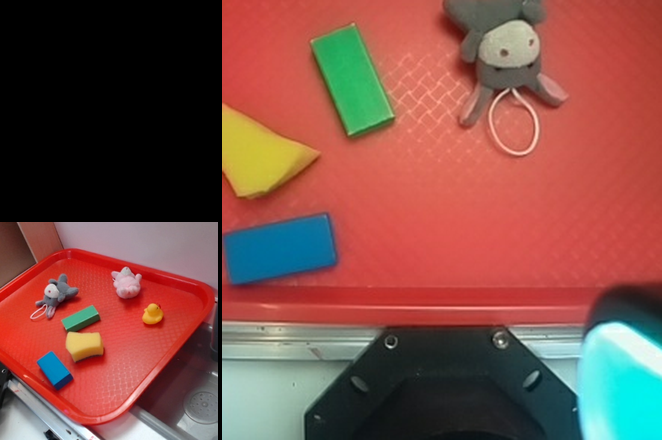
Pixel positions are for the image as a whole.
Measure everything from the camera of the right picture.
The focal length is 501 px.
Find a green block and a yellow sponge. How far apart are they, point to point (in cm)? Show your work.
Green block: pixel (352, 79), depth ≈ 28.1 cm
Yellow sponge: pixel (251, 153), depth ≈ 26.3 cm
Difference in the image plane ≈ 6.7 cm
Depth difference = 28.1 - 26.3 = 1.8 cm
Distance = √(difference in the image plane² + depth difference²) = √(6.7² + 1.8²) = 6.9 cm
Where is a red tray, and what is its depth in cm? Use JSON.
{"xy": [577, 256], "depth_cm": 28.4}
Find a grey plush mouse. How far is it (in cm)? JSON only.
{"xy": [502, 46], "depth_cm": 26.2}
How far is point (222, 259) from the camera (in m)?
0.284
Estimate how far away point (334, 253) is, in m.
0.276
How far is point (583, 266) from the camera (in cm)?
28.3
